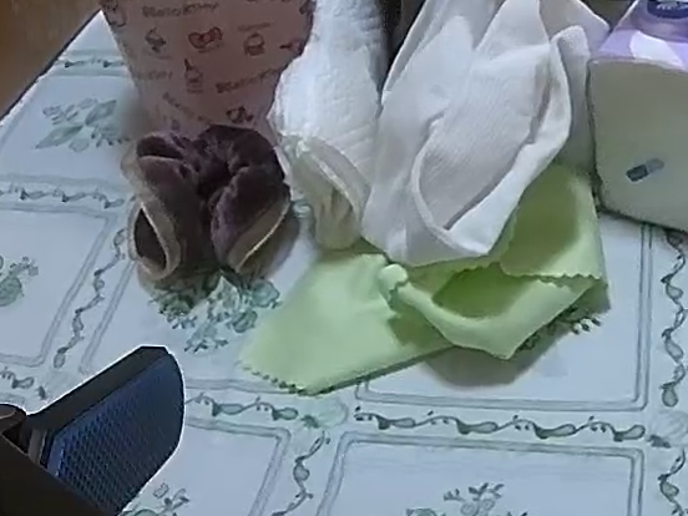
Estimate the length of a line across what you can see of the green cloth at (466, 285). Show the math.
Physical size ≈ 11.4 cm
Opposite edges: (252, 371), (598, 234)
Size in the image = √((598 - 252)² + (371 - 234)²) = 372 px
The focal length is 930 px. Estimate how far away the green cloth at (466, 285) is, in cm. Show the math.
Distance = focal length × physical size / size in the image = 930 × 11.4 / 372 = 28.5 cm
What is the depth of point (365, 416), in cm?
25.9
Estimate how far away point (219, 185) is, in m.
0.309
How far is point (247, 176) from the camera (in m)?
0.305
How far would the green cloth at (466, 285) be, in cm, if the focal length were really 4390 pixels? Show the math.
Distance = focal length × physical size / size in the image = 4390 × 11.4 / 372 = 134.5 cm
